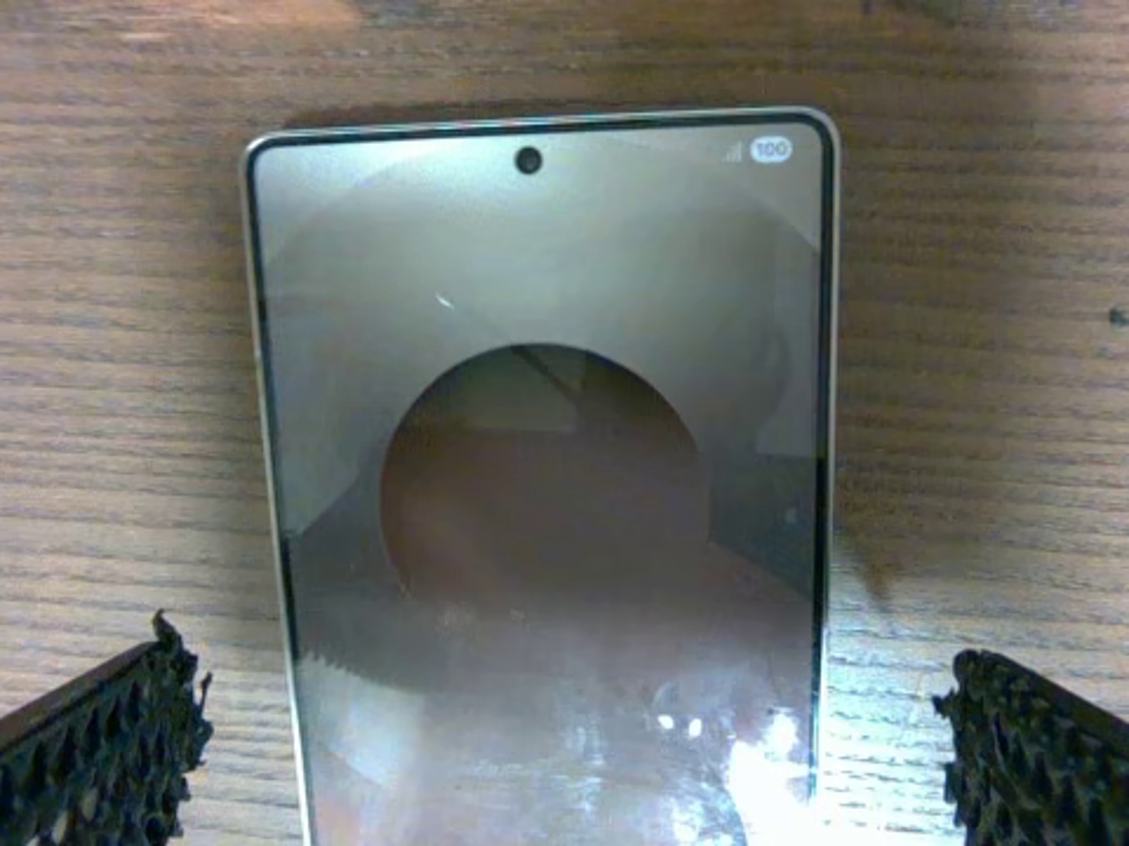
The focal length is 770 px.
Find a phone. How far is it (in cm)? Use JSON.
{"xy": [546, 283], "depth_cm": 10.0}
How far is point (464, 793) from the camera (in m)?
0.12
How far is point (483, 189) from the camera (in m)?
0.10
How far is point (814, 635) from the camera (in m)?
0.11
